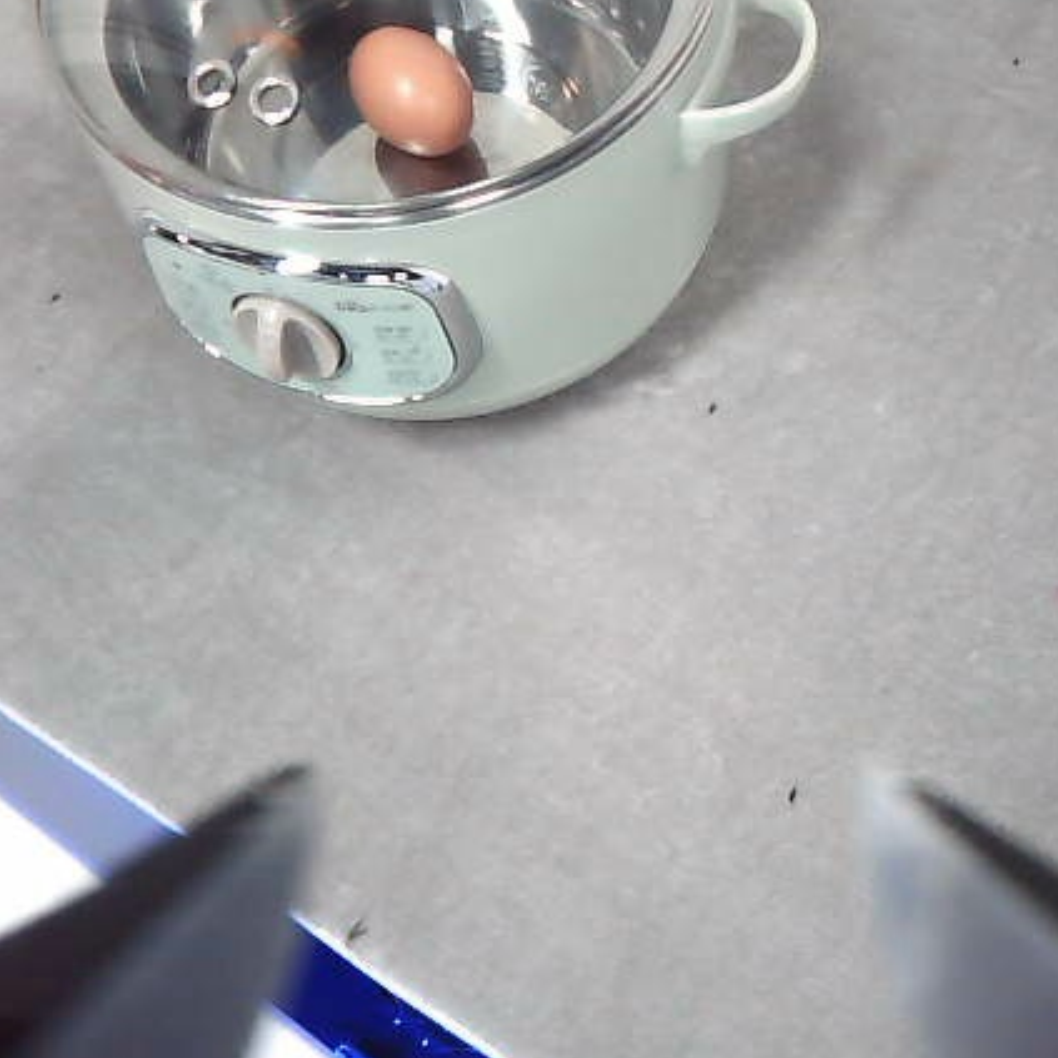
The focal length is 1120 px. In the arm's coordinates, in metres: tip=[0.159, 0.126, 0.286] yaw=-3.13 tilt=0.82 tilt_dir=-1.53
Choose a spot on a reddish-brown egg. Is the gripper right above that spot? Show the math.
Reddish-brown egg: at (411, 91)
Going straight down, the gripper lands at: (627, 1002)
Offset right in the image ≈ -0.080 m
Offset up in the image ≈ 0.313 m
Image right, in the arm's axes = (cos(yaw), sin(yaw)) = (cos(-3.13), sin(-3.13)) = (-1.000, -0.012)
Image up, in the arm's axes = (-sin(yaw), cos(yaw)) = (0.012, -1.000)
Move = offset right * image right + offset up * image up = -0.080 * (-1.000, -0.012) + 0.313 * (0.012, -1.000) = (0.084, -0.312) m
New position = tip + move = (0.159, 0.126) + (0.084, -0.312) = (0.243, -0.186) m
Distance to move = sqrt(0.084^2 + (-0.312)^2) = 0.323 m
Lined up (within 0.02 m)? 0.323 >= 0.02, so no
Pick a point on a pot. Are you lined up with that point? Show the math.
Pot: at (471, 256)
Going straight down, the gripper lands at: (627, 1002)
Offset right in the image ≈ -0.049 m
Offset up in the image ≈ 0.218 m
Image right, in the arm's axes = (cos(yaw), sin(yaw)) = (cos(-3.13), sin(-3.13)) = (-1.000, -0.012)
Image up, in the arm's axes = (-sin(yaw), cos(yaw)) = (0.012, -1.000)
Move = offset right * image right + offset up * image up = -0.049 * (-1.000, -0.012) + 0.218 * (0.012, -1.000) = (0.052, -0.217) m
New position = tip + move = (0.159, 0.126) + (0.052, -0.217) = (0.211, -0.091) m
Distance to move = sqrt(0.052^2 + (-0.217)^2) = 0.223 m
Lined up (within 0.02 m)? 0.223 >= 0.02, so no
